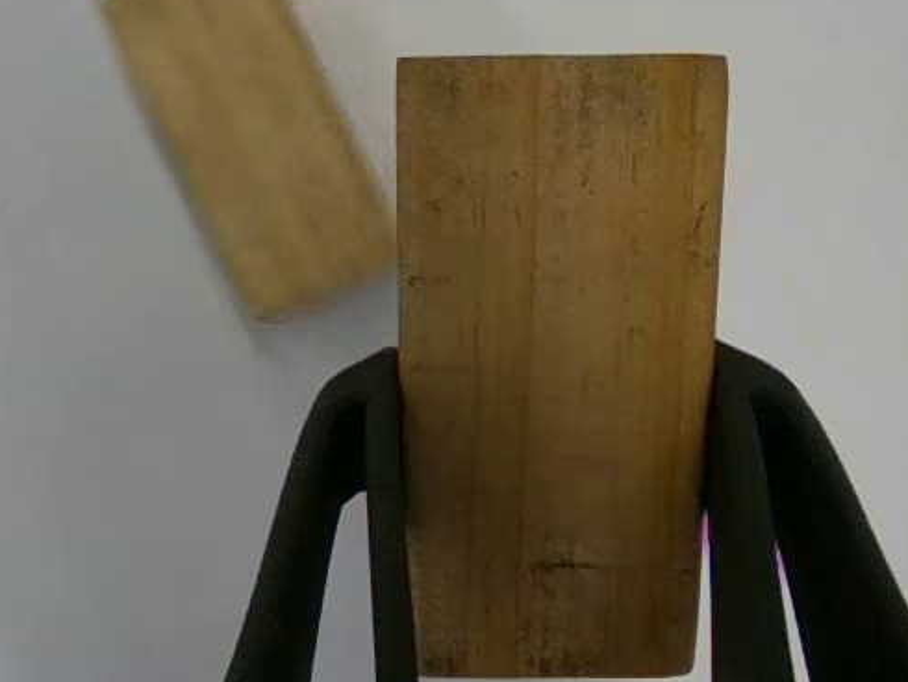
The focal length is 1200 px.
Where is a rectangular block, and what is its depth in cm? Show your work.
Pixel: (560, 362)
Edges: (562, 56), (562, 677)
Apparent span = 677 − 56 = 621 px
Physical span ≈ 6.6 cm
Depth = focal length × physical span / apparent span = 1200 × 6.6 / 621 = 12.8 cm
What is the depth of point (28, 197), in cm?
25.1
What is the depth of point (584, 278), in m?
0.122
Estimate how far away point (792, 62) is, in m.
0.255
